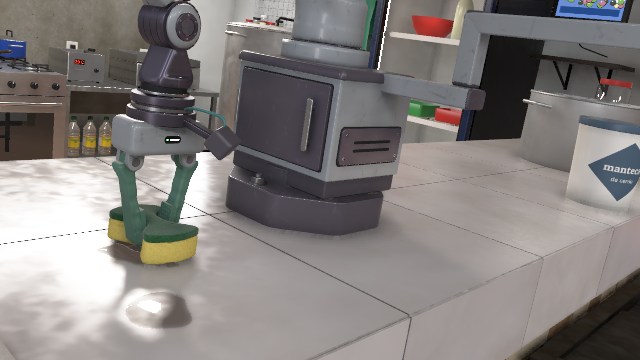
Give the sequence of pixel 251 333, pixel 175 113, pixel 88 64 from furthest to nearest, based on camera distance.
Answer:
pixel 88 64, pixel 175 113, pixel 251 333

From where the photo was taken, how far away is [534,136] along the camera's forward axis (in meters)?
1.65

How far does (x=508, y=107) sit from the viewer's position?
10.469ft

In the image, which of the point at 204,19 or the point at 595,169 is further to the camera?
the point at 204,19

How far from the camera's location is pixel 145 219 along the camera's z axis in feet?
1.98

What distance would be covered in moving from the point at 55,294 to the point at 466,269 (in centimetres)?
46.0

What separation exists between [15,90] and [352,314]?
343.1 cm

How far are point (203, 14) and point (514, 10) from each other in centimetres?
298.6

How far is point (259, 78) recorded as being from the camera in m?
0.80

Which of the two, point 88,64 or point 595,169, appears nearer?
point 595,169

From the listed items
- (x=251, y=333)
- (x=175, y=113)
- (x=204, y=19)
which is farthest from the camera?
(x=204, y=19)

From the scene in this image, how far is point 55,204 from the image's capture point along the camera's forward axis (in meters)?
0.72

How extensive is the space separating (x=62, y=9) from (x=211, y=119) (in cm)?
133.1

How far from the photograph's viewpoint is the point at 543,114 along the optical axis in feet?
5.32

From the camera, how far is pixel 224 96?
222.6cm

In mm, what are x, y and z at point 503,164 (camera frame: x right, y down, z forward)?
(493, -42, 1549)

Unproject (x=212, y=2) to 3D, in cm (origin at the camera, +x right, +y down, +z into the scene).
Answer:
(-95.2, -157.1, 509.9)

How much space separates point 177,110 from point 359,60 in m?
0.29

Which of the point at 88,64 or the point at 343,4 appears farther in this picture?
the point at 88,64

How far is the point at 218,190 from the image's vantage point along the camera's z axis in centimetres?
88.7

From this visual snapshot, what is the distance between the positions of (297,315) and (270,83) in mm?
364

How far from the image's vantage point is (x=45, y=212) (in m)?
0.68

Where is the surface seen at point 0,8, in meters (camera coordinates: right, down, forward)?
(-2.161, -1.160, 3.896)
